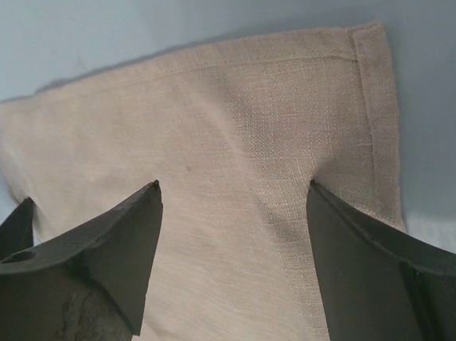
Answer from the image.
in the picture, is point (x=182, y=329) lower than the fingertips yes
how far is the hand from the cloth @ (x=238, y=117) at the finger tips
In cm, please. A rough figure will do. 3
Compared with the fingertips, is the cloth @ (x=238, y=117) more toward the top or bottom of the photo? top
